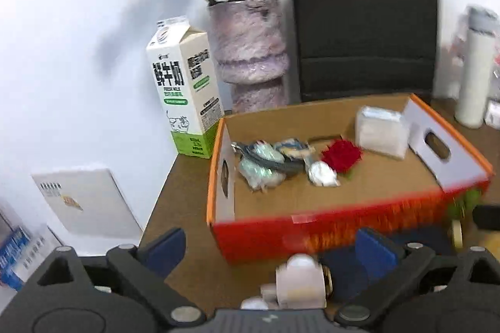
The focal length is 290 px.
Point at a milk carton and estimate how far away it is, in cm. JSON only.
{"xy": [184, 94], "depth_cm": 41.0}
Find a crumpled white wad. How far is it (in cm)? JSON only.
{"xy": [323, 173], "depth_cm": 39.0}
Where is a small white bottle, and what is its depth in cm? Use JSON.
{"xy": [300, 281], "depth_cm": 23.8}
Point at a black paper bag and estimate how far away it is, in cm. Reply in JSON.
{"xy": [366, 25], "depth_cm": 42.5}
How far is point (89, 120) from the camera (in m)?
0.68
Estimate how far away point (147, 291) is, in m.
0.07
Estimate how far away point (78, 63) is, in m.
0.58
